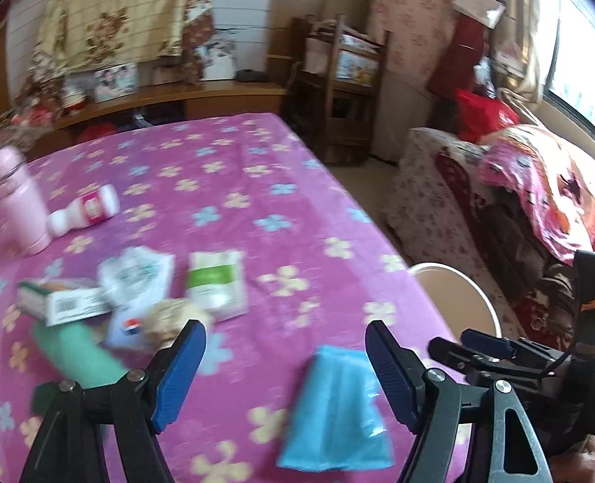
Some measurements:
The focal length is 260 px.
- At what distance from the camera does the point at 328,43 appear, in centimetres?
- Around 108.2 centimetres
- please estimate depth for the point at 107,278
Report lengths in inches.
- Around 7.4 inches
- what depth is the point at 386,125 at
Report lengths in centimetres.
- Around 149.4 centimetres
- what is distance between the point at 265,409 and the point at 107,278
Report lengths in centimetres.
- Around 18.7 centimetres
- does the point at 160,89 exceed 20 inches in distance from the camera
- Yes
